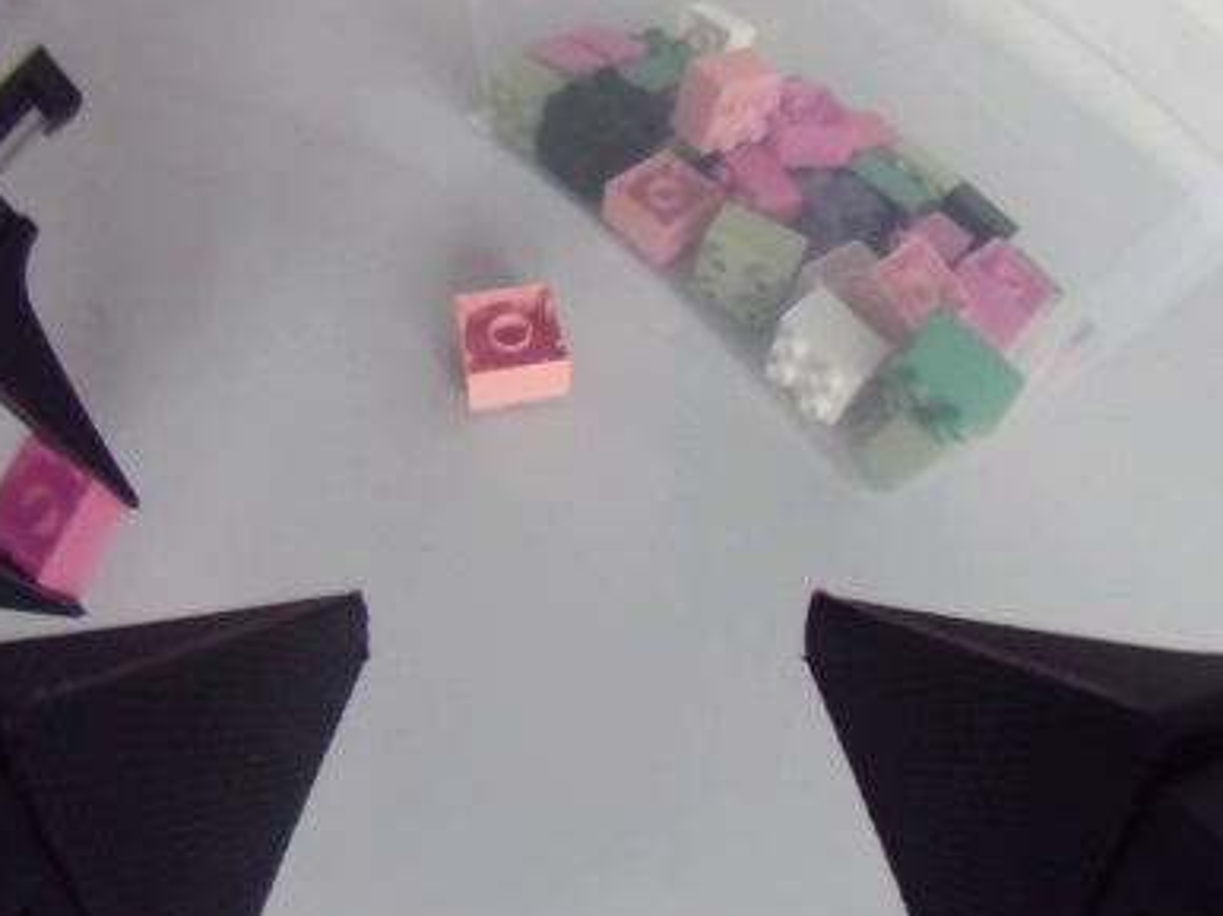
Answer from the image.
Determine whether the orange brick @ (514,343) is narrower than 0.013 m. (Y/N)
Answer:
N
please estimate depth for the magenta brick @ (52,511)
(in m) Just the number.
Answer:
0.144
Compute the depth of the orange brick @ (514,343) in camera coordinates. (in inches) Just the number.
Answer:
8.7
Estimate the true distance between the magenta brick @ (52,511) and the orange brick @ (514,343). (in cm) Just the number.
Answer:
14.4
